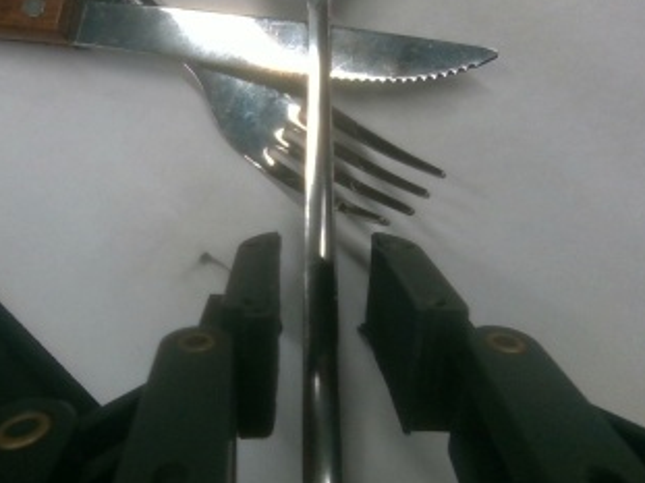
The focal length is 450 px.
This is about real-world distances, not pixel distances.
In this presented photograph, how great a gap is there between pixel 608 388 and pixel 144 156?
0.13m

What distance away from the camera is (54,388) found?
0.11 metres

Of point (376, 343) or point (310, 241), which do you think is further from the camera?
point (310, 241)

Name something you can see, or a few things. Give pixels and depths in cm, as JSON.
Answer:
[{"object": "knife", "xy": [262, 38], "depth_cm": 11.5}, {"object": "spoon", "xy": [318, 146], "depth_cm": 11.3}]

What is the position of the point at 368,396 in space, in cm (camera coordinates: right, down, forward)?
(1.1, 3.8, 11.2)

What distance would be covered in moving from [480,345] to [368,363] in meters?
0.04

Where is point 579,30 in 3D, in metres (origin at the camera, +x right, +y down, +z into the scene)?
(0.068, -0.056, 0.124)

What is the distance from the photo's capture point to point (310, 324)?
0.09 metres

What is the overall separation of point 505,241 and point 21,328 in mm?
128

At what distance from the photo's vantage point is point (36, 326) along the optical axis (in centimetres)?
11.4

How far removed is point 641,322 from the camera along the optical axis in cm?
11.5

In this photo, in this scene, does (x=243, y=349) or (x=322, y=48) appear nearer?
(x=243, y=349)

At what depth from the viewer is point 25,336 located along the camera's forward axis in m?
0.11

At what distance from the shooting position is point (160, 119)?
0.395ft

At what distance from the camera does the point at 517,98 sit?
0.398ft

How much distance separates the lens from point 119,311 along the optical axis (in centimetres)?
11.4

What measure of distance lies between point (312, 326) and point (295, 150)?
0.05 metres

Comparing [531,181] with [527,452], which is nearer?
[527,452]
